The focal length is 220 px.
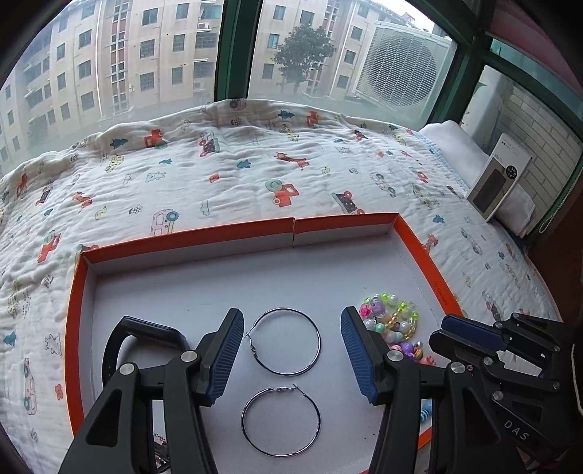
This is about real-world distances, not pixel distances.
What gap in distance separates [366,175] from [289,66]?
0.811ft

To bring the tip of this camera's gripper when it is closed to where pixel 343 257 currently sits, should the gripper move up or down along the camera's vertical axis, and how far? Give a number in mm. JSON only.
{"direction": "up", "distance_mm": 31}

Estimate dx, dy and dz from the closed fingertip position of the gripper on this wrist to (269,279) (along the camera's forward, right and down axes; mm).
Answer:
(43, -17, -14)

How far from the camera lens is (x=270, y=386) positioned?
125 millimetres

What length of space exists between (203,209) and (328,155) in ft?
0.679

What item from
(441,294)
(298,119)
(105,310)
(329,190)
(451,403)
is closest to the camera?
(451,403)

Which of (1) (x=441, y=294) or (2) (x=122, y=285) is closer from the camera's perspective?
(2) (x=122, y=285)

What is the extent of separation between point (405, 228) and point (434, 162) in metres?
0.349

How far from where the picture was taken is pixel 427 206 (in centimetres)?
29.3

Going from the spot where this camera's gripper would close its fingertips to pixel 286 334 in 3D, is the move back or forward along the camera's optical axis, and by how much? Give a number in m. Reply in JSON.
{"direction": "forward", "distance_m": 0.019}

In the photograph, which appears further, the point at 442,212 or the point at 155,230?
the point at 442,212

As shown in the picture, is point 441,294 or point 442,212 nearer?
point 441,294

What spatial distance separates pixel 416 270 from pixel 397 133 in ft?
1.340

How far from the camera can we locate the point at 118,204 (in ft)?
0.612

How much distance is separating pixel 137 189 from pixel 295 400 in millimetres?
260

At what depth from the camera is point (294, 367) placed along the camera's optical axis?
0.446 ft

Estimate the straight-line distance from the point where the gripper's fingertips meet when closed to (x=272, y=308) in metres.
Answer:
0.033

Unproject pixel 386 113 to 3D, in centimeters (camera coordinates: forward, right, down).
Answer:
(46.0, 24.3, -36.4)

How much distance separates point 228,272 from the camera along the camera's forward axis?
6.72 inches

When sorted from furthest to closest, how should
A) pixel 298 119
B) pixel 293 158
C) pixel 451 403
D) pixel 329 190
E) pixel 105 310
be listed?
pixel 298 119
pixel 293 158
pixel 329 190
pixel 105 310
pixel 451 403

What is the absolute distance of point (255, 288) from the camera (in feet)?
0.547

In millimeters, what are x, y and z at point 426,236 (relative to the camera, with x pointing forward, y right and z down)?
(249, 172, -22)

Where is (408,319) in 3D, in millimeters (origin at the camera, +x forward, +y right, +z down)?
(165, 98, 56)

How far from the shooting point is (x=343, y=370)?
0.139m

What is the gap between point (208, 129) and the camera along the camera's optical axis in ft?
0.897

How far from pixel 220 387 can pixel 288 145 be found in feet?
1.026

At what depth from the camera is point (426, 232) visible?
9.99 inches
